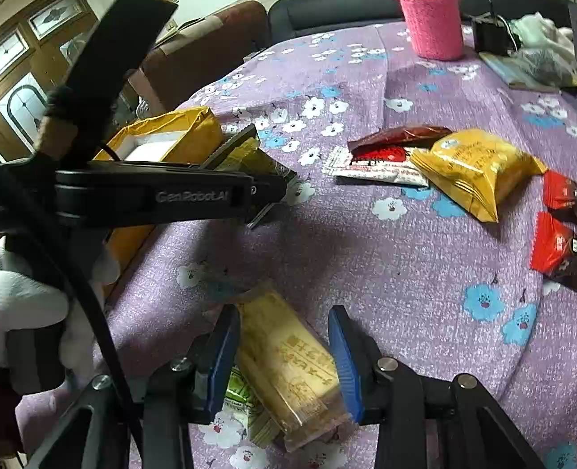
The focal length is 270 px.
From the spot at (x=84, y=96), how far is the spot at (x=306, y=303) in centimeters?
Answer: 13.7
Which object has the greater depth, the spot at (x=428, y=235) or the spot at (x=274, y=228)?
Answer: spot at (x=274, y=228)
Not the pixel distance, the real one: how far is the spot at (x=428, y=235) from the spot at (x=274, y=228) in centimeters?
Answer: 9.7
How far off is the spot at (x=303, y=226) from whoever took this picture in centimeters?
Answer: 17.2
Please report the distance between the lens and the spot at (x=128, y=74). Measure in centimeters.
Answer: 7.6
From where this photo was taken, how far away is the spot at (x=84, y=96) in centimeters?
Answer: 6.7
What's the range from the camera to the spot at (x=306, y=303) in centimeters?
Answer: 13.9
If you measured straight from the spot at (x=303, y=226) to the spot at (x=505, y=168) with a ruler, what would you get in centimeters?
Answer: 12.6
